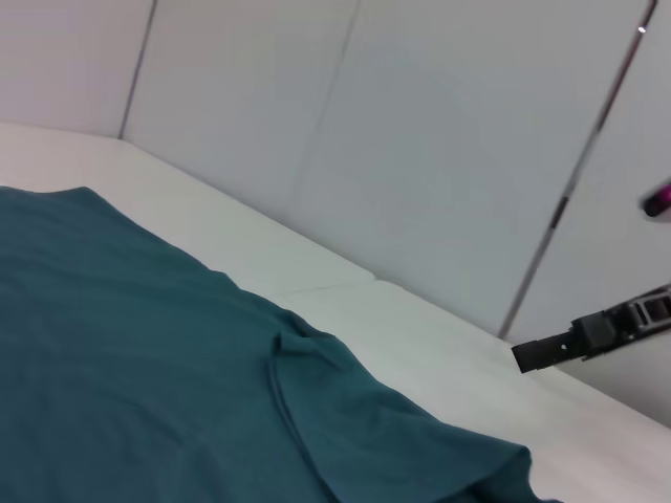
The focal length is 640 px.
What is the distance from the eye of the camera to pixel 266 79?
3.367 ft

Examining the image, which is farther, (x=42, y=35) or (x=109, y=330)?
(x=42, y=35)

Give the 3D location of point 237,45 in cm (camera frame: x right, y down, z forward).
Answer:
(-14.9, -34.4, 104.7)

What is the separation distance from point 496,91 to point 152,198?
1.597 ft

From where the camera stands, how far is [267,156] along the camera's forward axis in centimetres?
103.4

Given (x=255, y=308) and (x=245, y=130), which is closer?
(x=255, y=308)

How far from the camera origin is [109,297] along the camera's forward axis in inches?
21.13

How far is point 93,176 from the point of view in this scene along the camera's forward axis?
34.65 inches

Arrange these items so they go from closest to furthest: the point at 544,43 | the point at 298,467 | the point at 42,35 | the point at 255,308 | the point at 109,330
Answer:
1. the point at 298,467
2. the point at 109,330
3. the point at 255,308
4. the point at 544,43
5. the point at 42,35

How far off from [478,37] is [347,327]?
1.475 feet

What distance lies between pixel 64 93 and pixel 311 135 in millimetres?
409

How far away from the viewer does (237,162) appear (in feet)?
3.487

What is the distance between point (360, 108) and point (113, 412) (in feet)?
2.196

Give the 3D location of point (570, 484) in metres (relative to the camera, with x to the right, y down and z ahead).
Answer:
(0.197, 0.187, 0.527)

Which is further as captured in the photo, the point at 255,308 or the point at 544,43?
the point at 544,43

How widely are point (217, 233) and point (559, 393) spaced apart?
1.517 ft

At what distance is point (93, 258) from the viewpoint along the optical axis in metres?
0.601

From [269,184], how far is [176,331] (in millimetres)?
547

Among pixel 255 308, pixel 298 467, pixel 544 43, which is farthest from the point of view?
pixel 544 43

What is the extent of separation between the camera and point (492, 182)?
34.05 inches

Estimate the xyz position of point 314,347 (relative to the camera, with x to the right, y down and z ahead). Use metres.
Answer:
(-0.012, 0.076, 0.531)

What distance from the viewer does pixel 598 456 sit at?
603 millimetres

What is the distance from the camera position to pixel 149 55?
1.126 meters
